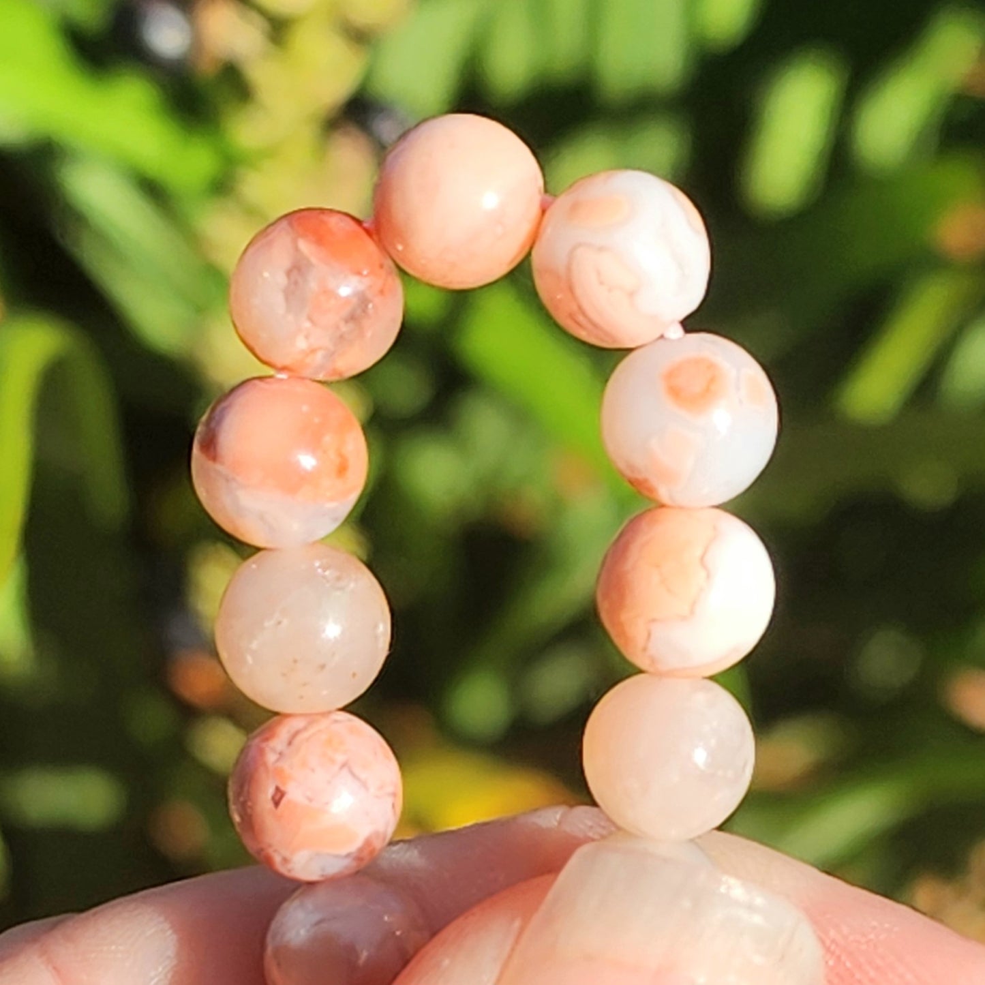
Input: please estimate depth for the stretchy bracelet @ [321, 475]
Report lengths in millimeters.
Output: 99 millimeters
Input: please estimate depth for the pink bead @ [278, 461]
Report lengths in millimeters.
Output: 99 millimeters
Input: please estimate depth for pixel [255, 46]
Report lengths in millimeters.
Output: 122 millimeters
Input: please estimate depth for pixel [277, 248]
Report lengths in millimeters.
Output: 99 millimeters
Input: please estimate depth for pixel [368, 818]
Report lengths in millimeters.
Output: 100 millimeters
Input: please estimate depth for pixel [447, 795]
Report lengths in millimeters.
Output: 142 millimeters
